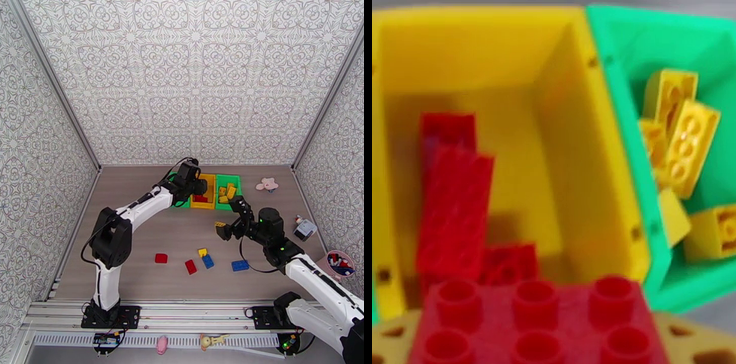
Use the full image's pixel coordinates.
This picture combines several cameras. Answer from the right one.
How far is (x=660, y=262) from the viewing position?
19.6 centimetres

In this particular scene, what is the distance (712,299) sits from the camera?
0.252 meters

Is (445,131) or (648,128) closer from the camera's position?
(445,131)

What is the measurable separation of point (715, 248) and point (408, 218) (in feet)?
0.617

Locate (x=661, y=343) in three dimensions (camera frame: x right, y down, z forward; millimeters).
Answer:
(21, 31, 74)

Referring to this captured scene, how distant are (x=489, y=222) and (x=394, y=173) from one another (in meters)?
0.063

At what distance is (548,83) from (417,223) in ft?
0.380

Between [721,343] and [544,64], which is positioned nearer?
[721,343]

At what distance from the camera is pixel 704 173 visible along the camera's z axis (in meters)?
0.304

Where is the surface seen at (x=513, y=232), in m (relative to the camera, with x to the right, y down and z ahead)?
(-0.024, 0.030, 0.255)

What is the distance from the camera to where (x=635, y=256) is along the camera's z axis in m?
0.192

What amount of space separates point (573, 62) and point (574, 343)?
17.4 centimetres

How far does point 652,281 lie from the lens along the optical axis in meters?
0.201

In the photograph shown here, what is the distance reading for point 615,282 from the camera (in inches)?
3.32

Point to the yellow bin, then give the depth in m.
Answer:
(510, 50), 0.231 m

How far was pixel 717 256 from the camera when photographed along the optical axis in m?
0.253

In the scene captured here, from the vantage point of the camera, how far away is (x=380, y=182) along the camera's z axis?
0.528 feet

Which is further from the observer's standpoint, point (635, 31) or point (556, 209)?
point (556, 209)
